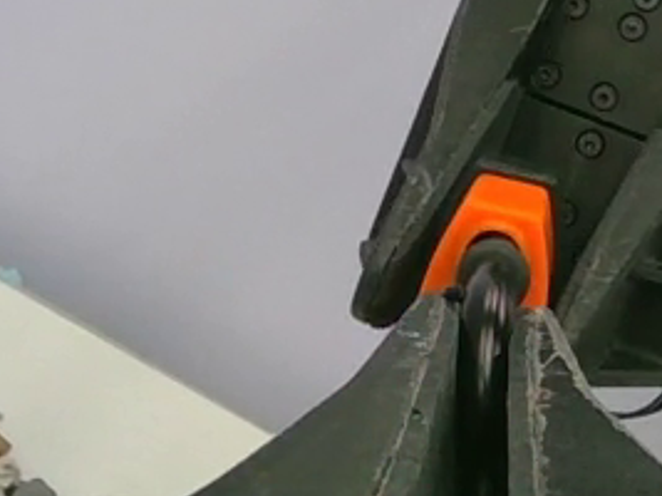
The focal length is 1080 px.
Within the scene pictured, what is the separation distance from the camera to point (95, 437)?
86.7 centimetres

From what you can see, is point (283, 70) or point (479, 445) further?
point (283, 70)

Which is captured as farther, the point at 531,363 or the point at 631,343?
the point at 631,343

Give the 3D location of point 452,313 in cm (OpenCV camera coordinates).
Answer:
(1.6, 0.8, 13.8)

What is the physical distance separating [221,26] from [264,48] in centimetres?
3.6

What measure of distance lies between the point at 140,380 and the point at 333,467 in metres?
0.858

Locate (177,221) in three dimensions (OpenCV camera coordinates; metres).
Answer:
(-0.124, -0.023, 0.941)

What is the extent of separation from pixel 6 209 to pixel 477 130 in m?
0.831

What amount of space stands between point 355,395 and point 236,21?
2.520 feet

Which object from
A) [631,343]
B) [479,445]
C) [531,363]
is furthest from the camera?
[631,343]

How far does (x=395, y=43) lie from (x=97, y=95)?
0.254m

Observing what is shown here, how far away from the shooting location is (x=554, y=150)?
0.813 feet

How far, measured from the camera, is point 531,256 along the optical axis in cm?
16.3

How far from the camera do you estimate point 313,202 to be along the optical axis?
0.894m

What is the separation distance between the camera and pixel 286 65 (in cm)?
85.2

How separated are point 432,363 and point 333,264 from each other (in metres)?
0.802

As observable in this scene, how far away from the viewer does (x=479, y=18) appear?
0.754 ft

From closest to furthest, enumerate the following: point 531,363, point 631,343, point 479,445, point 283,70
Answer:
1. point 531,363
2. point 479,445
3. point 631,343
4. point 283,70

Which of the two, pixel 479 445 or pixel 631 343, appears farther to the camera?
pixel 631 343

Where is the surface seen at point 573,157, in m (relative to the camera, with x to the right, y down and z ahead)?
(0.057, -0.021, 0.246)

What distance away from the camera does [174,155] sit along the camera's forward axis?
0.914 metres

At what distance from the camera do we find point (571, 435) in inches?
3.69

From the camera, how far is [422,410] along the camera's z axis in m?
0.103
